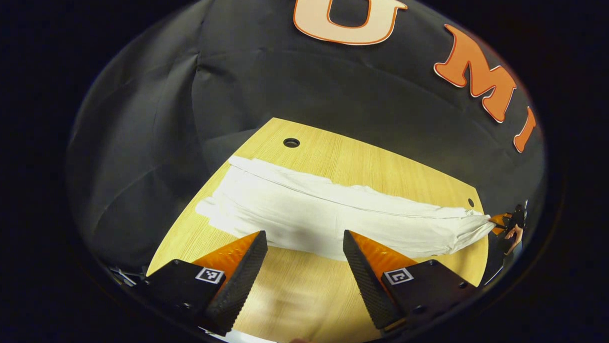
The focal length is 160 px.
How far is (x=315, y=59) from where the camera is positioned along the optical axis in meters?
0.378

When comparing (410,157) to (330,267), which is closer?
(330,267)

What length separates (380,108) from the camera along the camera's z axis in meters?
0.452

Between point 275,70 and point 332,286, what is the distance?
0.703 m

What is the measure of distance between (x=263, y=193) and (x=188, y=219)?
0.210 m

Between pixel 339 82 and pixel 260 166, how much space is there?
38.9cm

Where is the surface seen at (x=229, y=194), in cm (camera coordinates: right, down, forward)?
(-18.8, 6.5, 36.4)

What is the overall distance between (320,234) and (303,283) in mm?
129

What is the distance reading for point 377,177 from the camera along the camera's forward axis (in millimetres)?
488

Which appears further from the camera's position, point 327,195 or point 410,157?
point 410,157

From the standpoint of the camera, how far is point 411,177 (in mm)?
511

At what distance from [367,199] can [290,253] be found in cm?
25.0

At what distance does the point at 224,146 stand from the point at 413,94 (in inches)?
29.62

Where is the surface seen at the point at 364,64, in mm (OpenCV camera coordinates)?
(174, -353, 342)

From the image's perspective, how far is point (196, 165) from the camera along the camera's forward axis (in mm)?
582

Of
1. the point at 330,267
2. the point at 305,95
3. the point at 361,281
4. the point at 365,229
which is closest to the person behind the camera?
the point at 361,281

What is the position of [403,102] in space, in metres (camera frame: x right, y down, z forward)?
(0.316, -0.249, 0.395)

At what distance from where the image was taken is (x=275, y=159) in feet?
1.601

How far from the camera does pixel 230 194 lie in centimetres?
36.3

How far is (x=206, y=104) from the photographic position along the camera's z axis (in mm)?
463

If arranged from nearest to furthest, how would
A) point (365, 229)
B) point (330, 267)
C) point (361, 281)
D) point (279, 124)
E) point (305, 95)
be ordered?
point (361, 281), point (330, 267), point (365, 229), point (305, 95), point (279, 124)

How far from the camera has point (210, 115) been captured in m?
0.501

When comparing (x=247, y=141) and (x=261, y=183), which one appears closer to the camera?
(x=261, y=183)
